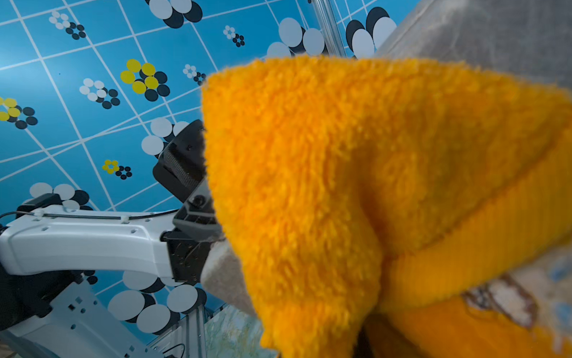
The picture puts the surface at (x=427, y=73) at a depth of 4.5 centimeters.
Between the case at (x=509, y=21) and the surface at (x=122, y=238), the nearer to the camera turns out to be the case at (x=509, y=21).
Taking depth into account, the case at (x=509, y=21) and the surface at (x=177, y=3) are 77.0 centimeters apart.
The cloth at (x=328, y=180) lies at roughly 4.8 centimeters from the camera.
